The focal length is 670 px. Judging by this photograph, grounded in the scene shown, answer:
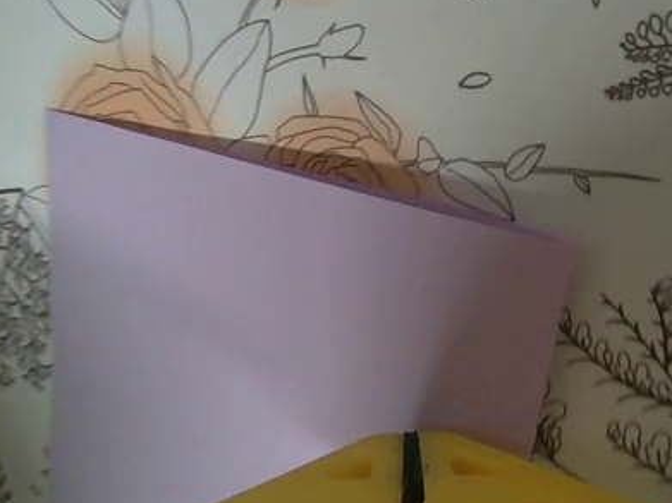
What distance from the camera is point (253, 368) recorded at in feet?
0.375

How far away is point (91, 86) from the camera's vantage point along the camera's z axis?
0.120m

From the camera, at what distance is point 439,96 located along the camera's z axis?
0.088 metres

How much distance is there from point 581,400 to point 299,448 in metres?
0.048

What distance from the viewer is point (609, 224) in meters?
0.081

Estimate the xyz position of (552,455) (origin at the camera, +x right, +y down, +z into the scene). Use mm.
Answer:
(31, 29, 94)

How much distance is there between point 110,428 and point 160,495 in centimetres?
1.7

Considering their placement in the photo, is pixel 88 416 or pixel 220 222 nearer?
pixel 220 222

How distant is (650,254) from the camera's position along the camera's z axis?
79 mm

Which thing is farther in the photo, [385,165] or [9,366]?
[9,366]

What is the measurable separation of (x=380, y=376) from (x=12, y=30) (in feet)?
0.301

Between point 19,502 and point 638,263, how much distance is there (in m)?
0.150

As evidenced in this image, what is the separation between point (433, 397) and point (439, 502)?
27 mm

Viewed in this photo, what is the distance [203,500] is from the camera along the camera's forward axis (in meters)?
0.130

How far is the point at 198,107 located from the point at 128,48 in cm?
1.7

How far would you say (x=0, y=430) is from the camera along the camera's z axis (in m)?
0.162

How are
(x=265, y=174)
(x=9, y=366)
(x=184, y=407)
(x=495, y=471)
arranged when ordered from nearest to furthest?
(x=495, y=471), (x=265, y=174), (x=184, y=407), (x=9, y=366)

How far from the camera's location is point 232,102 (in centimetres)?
10.5

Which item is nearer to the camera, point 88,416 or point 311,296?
point 311,296

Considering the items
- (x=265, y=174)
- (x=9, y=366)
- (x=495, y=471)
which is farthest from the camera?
(x=9, y=366)

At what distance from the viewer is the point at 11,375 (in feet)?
0.506

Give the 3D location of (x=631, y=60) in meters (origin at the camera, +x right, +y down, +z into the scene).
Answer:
(0.035, -0.022, 0.075)

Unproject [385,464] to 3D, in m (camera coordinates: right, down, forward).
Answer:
(0.006, 0.025, 0.081)
